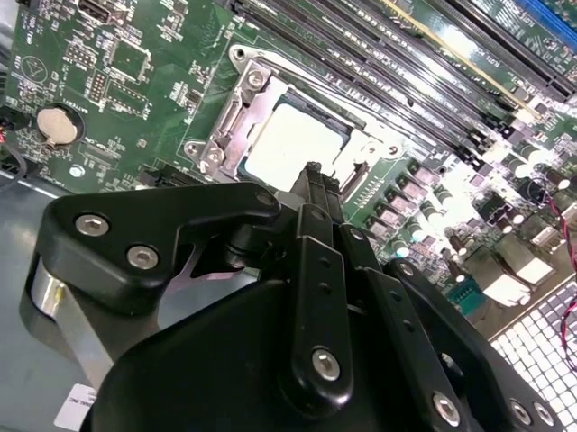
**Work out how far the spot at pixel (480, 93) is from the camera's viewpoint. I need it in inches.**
6.9 inches

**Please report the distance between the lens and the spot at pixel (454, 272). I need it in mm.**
230 millimeters

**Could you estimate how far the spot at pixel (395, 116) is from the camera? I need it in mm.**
184 millimeters

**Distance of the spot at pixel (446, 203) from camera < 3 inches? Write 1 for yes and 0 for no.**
0

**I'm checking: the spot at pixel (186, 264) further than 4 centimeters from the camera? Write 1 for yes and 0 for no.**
1

